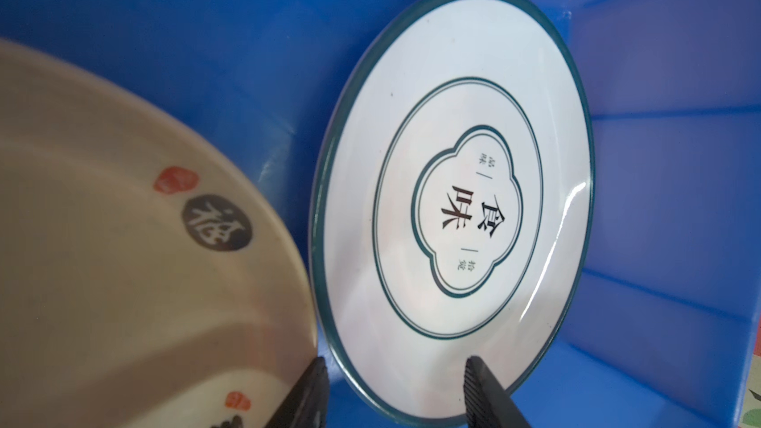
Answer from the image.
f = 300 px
Input: Scanning the photo from its right edge to its left, does the centre come after or before the cream plate near (x=114, y=262)?
Output: before
Input: Cutting the print down the middle and keeping only the right piece, would you still have most of the blue plastic bin near (x=670, y=215)?
Output: yes
